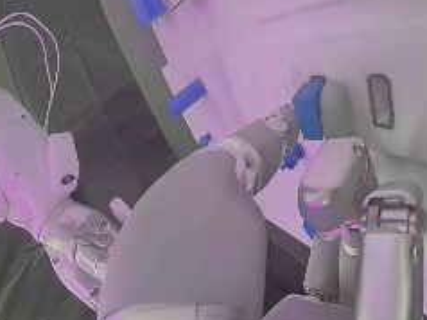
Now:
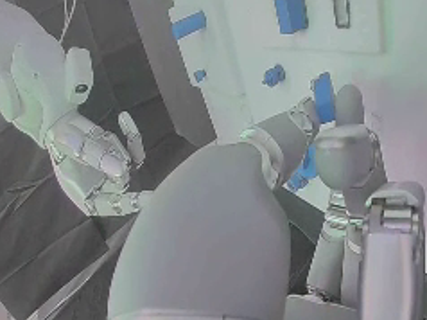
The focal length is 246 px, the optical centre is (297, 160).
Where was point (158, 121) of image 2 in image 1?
[166, 156]
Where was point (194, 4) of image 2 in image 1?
[190, 71]
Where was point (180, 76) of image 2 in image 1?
[183, 128]
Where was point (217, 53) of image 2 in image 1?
[223, 123]
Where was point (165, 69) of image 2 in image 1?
[167, 118]
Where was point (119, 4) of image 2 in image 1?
[113, 46]
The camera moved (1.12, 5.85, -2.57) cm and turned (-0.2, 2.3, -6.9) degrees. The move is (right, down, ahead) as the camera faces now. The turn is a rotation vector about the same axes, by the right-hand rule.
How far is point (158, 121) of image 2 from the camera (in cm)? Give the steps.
In image 1: (166, 156)
Lens distortion: too large to triangulate
Estimated depth: about 114.0 cm
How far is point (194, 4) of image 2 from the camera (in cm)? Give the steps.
In image 1: (190, 71)
Lens distortion: too large to triangulate
Estimated depth: about 26.0 cm
